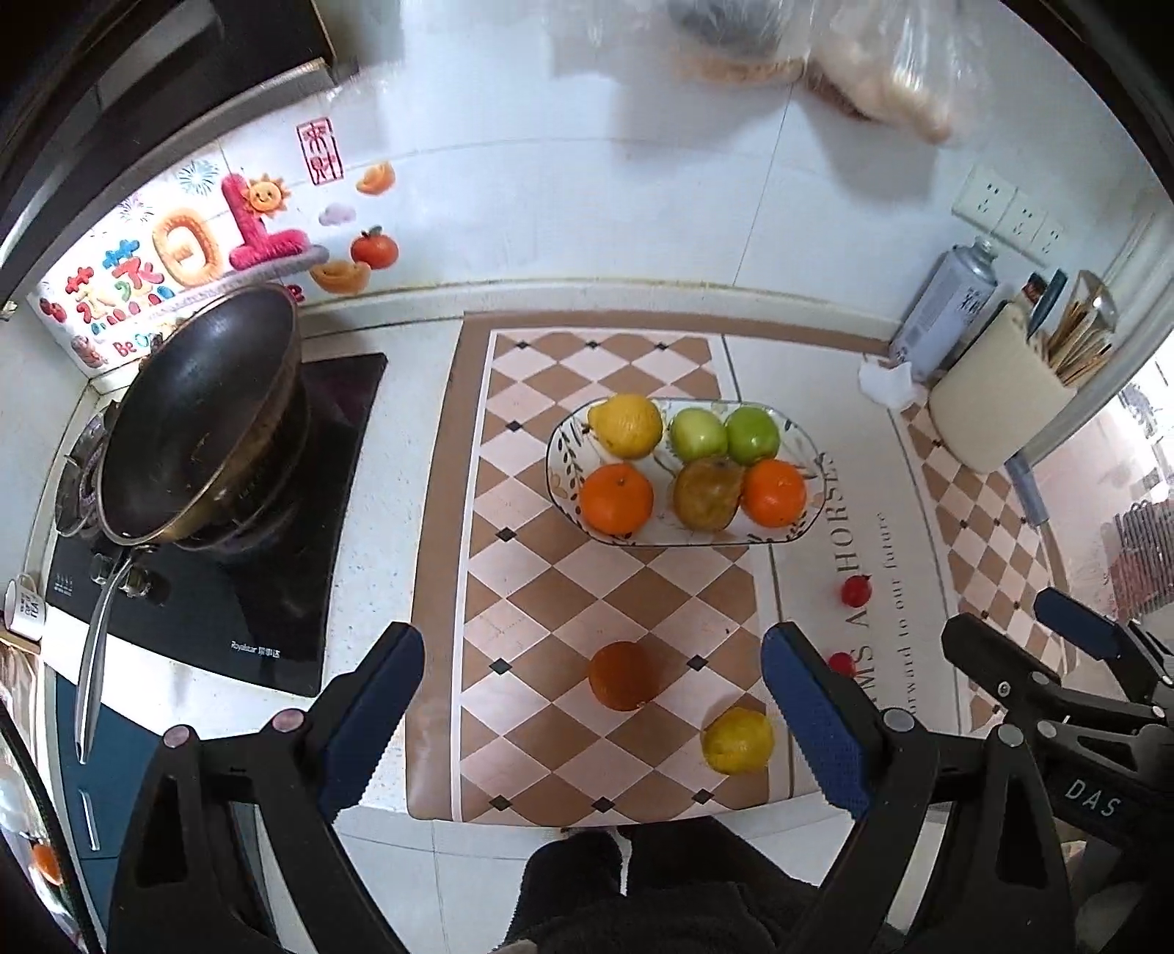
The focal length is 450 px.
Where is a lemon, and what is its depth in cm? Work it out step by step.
Position in the image: (629, 425)
Edge pixels: (612, 397), (643, 456)
Size in pixels = √((643 − 612)² + (456 − 397)²) = 67 px
Actual size ≈ 6.0 cm
Depth = focal length × actual size / size in pixels = 450 × 6.0 / 67 = 40.3 cm
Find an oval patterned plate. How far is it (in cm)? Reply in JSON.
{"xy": [572, 452], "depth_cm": 43.1}
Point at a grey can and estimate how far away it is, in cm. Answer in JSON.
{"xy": [947, 286], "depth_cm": 38.9}
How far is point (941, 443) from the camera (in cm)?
47.8
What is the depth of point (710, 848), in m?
0.440
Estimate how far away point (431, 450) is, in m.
0.443
